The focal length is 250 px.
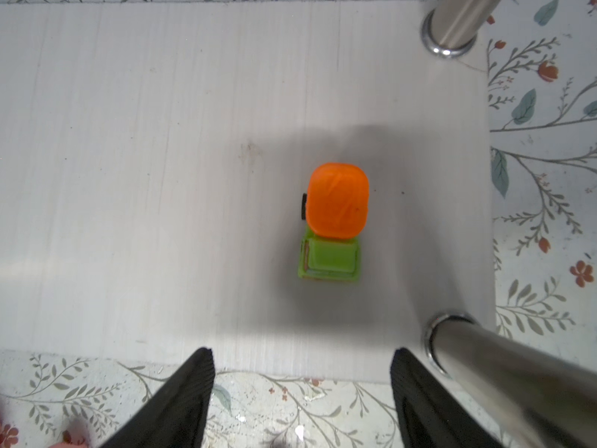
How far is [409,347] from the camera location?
0.411 feet

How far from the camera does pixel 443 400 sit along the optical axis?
67mm

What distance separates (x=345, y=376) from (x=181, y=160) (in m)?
0.139

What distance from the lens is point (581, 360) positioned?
0.176m

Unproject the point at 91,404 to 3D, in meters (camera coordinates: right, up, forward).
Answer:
(-0.161, -0.131, 0.201)

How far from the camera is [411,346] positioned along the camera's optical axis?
0.410 ft

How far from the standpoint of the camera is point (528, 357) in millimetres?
74

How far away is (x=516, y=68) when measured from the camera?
0.650 feet

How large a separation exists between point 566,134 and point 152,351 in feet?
1.046

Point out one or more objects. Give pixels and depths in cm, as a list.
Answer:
- orange-and-green toy vehicle (332, 225): 10.2 cm

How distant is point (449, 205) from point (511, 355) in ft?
0.231

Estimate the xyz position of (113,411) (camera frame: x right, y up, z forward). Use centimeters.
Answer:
(-14.3, -13.6, 19.9)

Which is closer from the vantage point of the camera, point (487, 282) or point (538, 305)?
point (487, 282)

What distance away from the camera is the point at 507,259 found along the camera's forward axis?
7.31 inches

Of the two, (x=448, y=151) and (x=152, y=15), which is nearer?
(x=448, y=151)

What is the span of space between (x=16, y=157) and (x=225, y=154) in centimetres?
12.6

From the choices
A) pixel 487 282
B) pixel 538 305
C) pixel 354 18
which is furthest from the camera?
pixel 538 305

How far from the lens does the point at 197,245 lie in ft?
0.449
